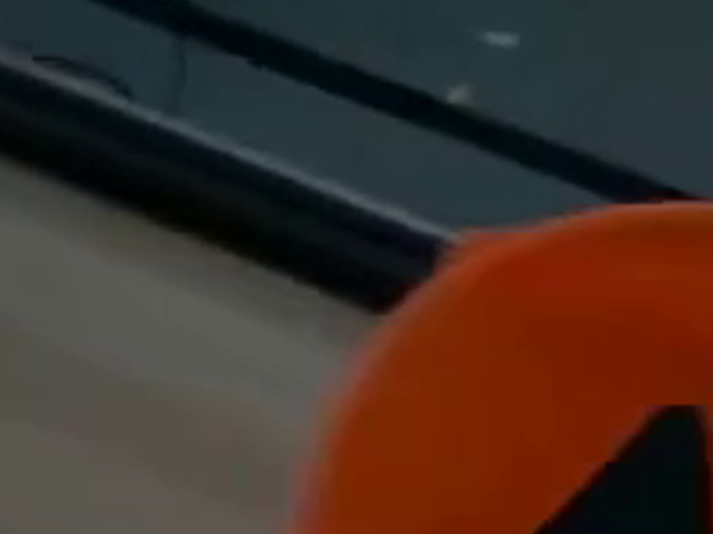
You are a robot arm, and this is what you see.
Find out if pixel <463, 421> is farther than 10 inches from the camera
No
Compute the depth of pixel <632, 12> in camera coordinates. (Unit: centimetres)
190.2 centimetres
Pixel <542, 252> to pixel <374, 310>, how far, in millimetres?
141 millimetres
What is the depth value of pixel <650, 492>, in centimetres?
8.2 centimetres
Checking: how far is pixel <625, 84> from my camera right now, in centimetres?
176.7 centimetres
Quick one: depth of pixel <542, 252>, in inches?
8.0 inches
